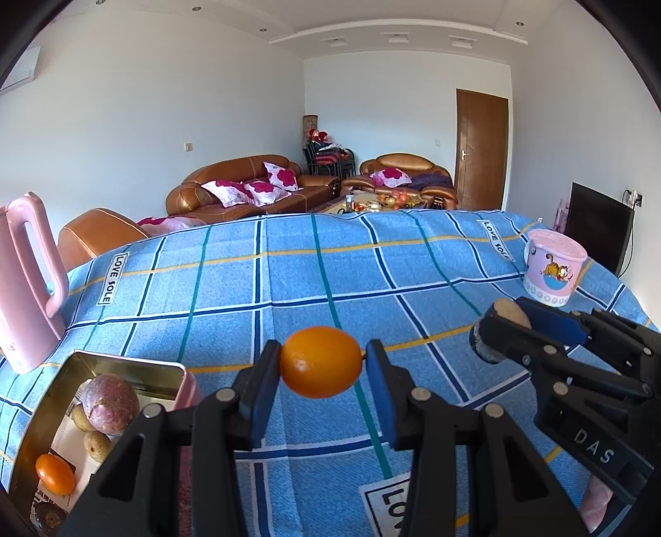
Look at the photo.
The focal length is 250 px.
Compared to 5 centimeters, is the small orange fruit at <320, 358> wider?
Nope.
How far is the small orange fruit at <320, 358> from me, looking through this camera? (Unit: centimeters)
10.5 centimeters.
